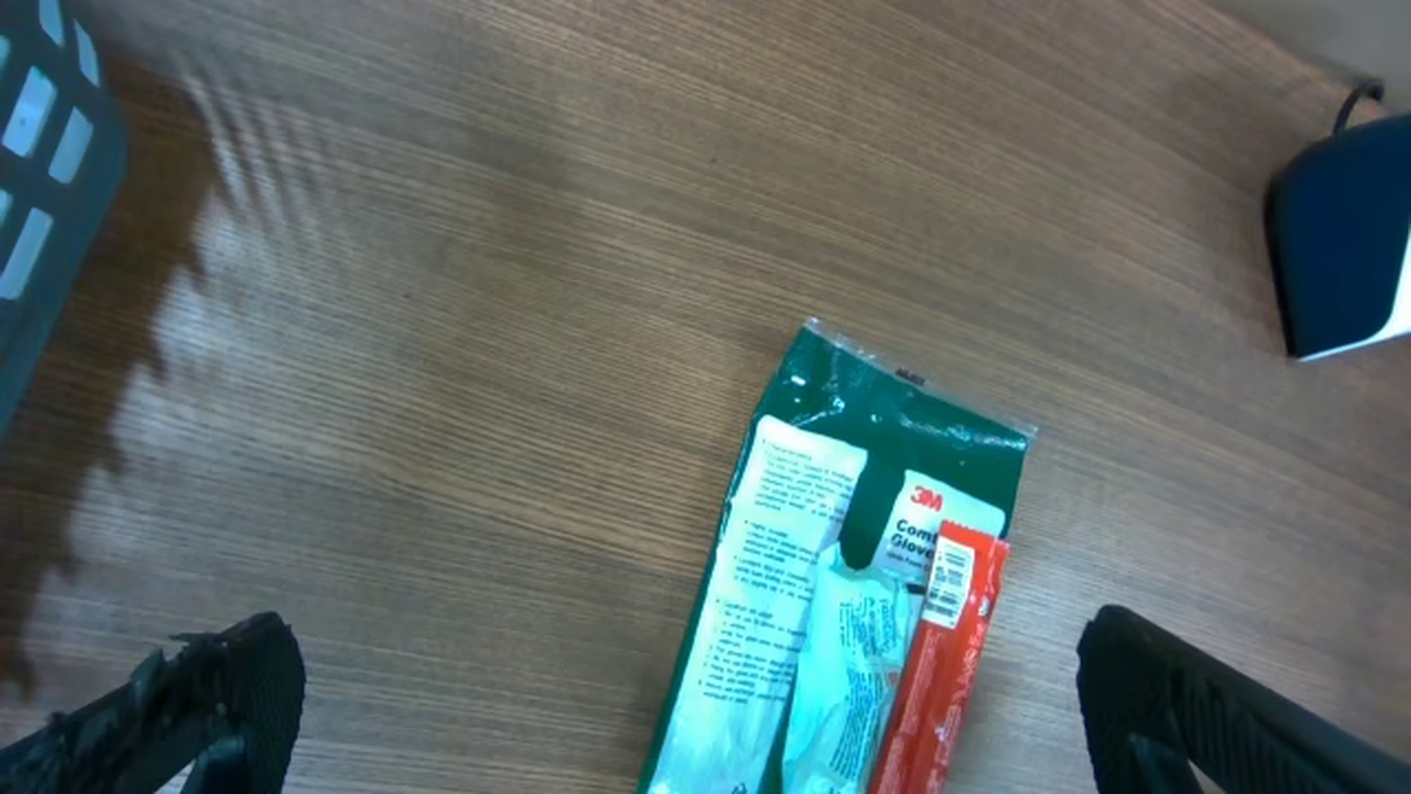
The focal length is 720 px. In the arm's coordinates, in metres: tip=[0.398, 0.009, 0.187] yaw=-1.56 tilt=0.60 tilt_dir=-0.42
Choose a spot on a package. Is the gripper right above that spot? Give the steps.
Package: pixel (874, 462)
Spot straight below the gripper: (568, 520)
Gap right in the image: about 0.131 m
Gap up in the image: about 0.025 m
Image right, in the arm's axes = (cos(yaw), sin(yaw)) = (cos(-1.56), sin(-1.56)) = (0.011, -1.000)
Image up, in the arm's axes = (-sin(yaw), cos(yaw)) = (1.000, 0.011)
Move = gap right * image right + gap up * image up = 0.131 * (0.011, -1.000) + 0.025 * (1.000, 0.011) = (0.026, -0.131) m
Target = tip + move = (0.398, 0.009) + (0.026, -0.131) = (0.424, -0.122) m
Length of the move = sqrt(0.026^2 + (-0.131)^2) = 0.134 m
Lined up (within 0.02 m)? 0.134 >= 0.02, so no
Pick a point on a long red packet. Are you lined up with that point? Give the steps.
Long red packet: pixel (966, 565)
Spot straight below the gripper: (568, 520)
Gap right in the image: about 0.176 m
Gap up in the image: about -0.022 m
Image right, in the arm's axes = (cos(yaw), sin(yaw)) = (cos(-1.56), sin(-1.56)) = (0.011, -1.000)
Image up, in the arm's axes = (-sin(yaw), cos(yaw)) = (1.000, 0.011)
Move = gap right * image right + gap up * image up = 0.176 * (0.011, -1.000) + (-0.022) * (1.000, 0.011) = (-0.020, -0.176) m
Target = tip + move = (0.398, 0.009) + (-0.020, -0.176) = (0.378, -0.167) m
Length of the move = sqrt((-0.020)^2 + (-0.176)^2) = 0.177 m
Lined up (within 0.02 m)? 0.177 >= 0.02, so no
